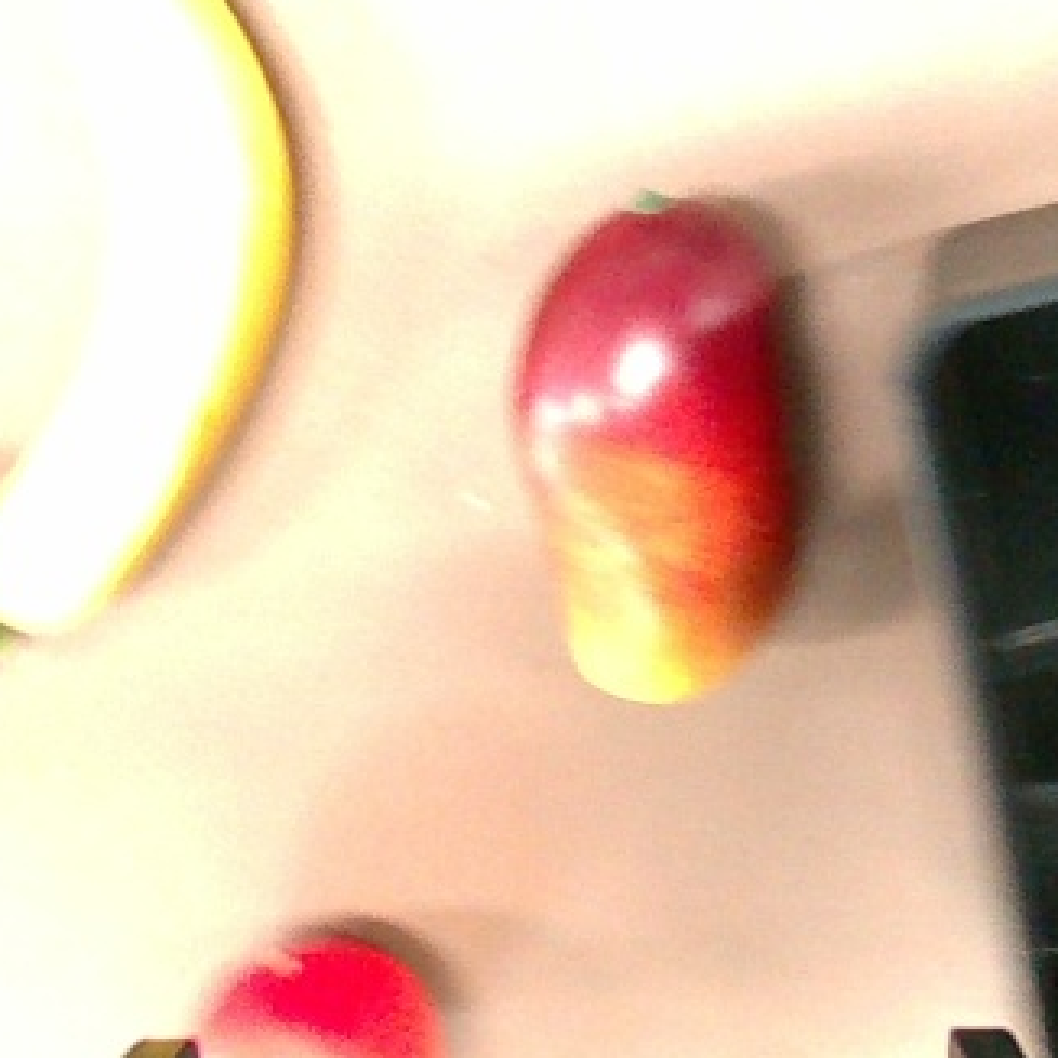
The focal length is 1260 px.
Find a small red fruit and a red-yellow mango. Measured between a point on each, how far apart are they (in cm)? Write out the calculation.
Small red fruit: at (329, 1046), depth ≈ 36.5 cm
Red-yellow mango: at (663, 452), depth ≈ 25.9 cm
Gap in the image plane ≈ 18.9 cm
Depth gap = 36.5 − 25.9 = 10.6 cm
Total distance = √(gap in the image plane² + depth gap²) = √(18.9² + 10.6²) = 21.7 cm
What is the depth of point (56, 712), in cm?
38.7
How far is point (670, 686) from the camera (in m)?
0.299
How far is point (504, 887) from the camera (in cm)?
39.6
